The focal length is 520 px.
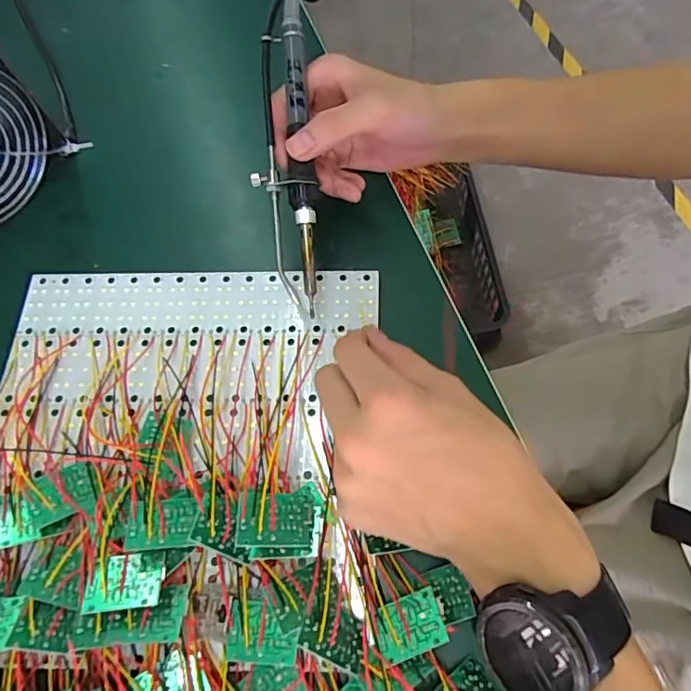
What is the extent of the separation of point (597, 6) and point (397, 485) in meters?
1.82

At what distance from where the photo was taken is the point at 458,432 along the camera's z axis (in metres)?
0.23

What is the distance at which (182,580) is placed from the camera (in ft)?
0.97

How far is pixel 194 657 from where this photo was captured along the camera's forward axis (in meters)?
0.27

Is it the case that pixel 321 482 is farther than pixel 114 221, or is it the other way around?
pixel 114 221

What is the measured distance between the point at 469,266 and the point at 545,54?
78.7cm

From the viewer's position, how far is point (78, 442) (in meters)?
0.33

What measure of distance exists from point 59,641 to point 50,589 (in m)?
0.03

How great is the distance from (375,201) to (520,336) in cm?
80.1

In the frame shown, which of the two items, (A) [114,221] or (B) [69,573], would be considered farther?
(A) [114,221]

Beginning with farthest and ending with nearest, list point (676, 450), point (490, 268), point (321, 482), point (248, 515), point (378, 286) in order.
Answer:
1. point (490, 268)
2. point (676, 450)
3. point (378, 286)
4. point (321, 482)
5. point (248, 515)

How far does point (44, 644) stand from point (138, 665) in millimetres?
46

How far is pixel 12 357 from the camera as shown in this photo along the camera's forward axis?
13.95 inches

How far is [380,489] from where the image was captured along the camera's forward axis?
23.6 centimetres

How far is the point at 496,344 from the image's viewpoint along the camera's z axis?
1061 mm

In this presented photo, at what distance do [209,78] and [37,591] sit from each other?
39.0 cm

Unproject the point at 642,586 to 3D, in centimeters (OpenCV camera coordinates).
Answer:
(22.1, 17.8, 37.7)

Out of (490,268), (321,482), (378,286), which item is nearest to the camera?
(321,482)

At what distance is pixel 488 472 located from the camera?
0.23 m

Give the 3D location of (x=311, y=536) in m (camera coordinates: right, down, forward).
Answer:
(-0.016, 0.096, 0.271)

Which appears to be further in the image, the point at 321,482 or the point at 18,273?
the point at 18,273

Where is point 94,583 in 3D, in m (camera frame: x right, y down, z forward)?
(-0.122, 0.116, 0.271)

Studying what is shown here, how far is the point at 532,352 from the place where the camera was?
3.466ft
